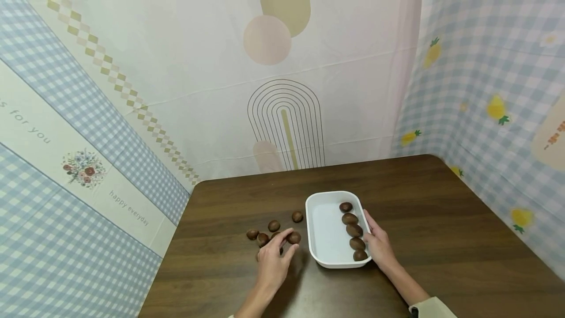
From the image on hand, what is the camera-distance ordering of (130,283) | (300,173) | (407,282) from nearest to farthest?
(407,282), (130,283), (300,173)

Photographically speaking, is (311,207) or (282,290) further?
(311,207)

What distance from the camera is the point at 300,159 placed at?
85.0cm

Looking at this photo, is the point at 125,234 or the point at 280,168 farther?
the point at 280,168

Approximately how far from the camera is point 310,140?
30.98 inches

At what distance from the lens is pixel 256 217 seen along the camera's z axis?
73.4 cm

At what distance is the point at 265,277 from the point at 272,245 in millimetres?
72

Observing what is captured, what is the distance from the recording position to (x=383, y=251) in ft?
1.589

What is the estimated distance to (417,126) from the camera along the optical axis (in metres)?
0.741

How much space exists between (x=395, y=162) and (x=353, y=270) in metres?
0.502

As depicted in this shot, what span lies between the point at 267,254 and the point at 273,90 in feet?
1.665

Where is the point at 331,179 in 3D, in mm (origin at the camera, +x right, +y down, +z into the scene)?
(199, 88, 826)

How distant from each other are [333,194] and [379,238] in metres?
0.207

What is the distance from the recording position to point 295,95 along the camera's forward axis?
2.185ft

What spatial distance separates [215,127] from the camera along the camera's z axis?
746 millimetres

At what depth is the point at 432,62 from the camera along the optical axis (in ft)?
1.970

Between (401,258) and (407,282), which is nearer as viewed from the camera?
(407,282)

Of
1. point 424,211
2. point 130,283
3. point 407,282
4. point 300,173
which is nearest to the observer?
point 407,282

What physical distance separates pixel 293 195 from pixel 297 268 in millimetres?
276

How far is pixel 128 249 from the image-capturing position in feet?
1.792

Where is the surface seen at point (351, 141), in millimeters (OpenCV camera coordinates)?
(265, -74, 784)

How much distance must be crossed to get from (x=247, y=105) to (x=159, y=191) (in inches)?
16.79

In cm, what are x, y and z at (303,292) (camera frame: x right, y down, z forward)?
(5.8, 37.2, 53.1)
